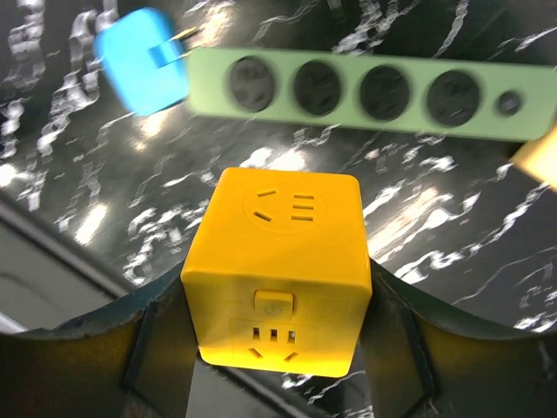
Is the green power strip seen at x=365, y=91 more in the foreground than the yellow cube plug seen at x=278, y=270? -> nope
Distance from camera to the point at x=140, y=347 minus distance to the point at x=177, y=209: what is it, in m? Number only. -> -0.24
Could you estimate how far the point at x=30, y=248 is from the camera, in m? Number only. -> 0.36
